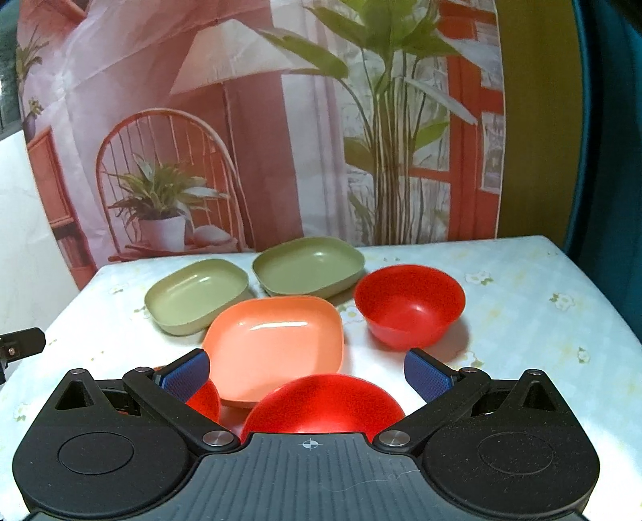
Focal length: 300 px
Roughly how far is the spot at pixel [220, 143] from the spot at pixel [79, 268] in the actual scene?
670 millimeters
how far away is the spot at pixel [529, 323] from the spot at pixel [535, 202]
352 millimeters
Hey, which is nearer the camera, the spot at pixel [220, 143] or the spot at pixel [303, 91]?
The spot at pixel [303, 91]
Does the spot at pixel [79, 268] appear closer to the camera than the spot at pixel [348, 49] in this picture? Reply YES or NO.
NO
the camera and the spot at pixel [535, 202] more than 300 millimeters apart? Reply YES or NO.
YES
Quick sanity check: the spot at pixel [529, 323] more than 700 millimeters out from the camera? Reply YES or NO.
NO
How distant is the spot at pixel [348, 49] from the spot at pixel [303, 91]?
109 millimeters
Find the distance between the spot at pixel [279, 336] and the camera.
332 millimeters
